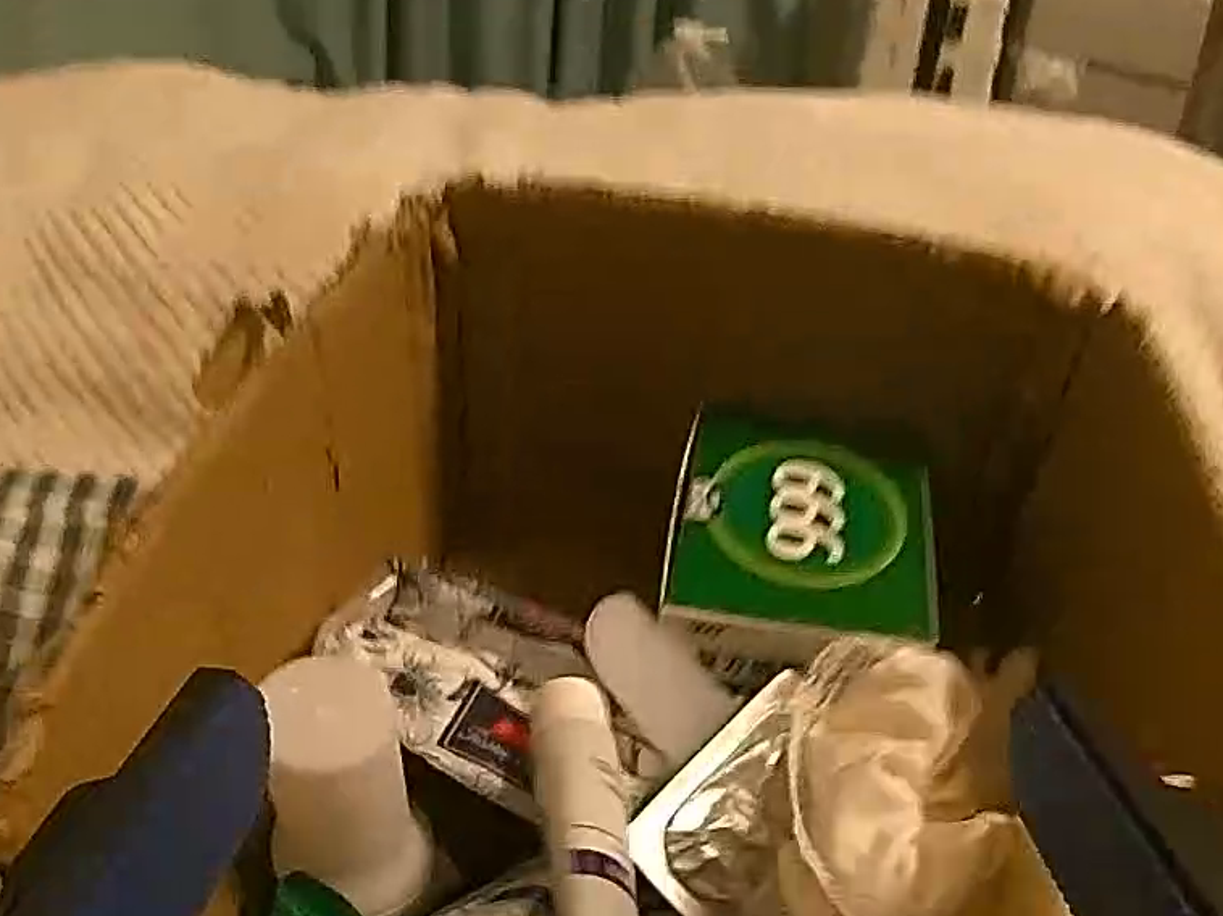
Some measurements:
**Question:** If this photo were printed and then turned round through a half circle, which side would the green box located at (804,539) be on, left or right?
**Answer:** left

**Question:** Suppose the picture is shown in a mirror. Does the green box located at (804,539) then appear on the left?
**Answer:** yes

